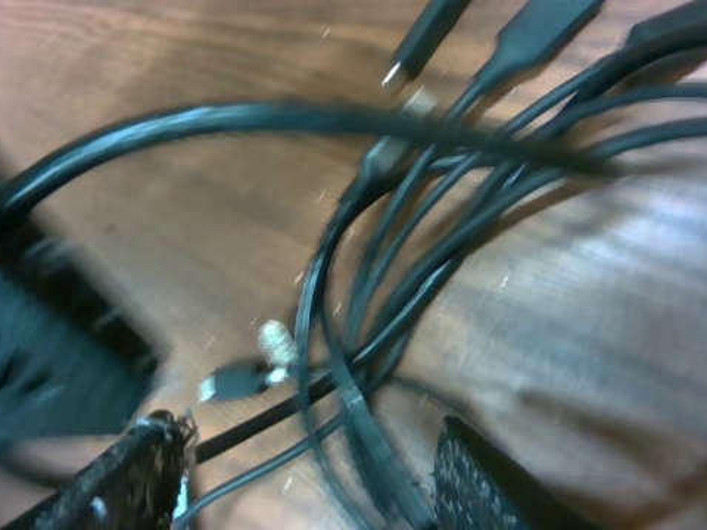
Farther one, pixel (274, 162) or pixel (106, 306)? Of the pair pixel (274, 162) and pixel (106, 306), the one farther out is pixel (274, 162).
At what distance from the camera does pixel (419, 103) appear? The camera sees pixel (419, 103) at a depth of 6.3in.
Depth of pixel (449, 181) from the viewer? Pixel (449, 181) has a depth from the camera of 5.9in.
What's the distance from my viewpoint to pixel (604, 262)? In camera coordinates, pixel (604, 262) has a depth of 5.0in.
